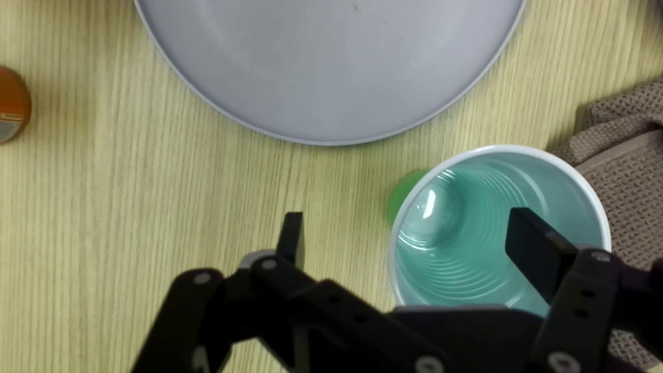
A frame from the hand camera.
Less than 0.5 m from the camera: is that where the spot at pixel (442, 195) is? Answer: yes
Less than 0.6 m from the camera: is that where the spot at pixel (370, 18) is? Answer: yes
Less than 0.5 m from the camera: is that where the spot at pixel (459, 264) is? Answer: yes
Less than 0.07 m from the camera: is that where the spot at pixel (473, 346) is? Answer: no
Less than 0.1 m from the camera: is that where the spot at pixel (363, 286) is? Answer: no
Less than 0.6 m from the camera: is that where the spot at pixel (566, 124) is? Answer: yes
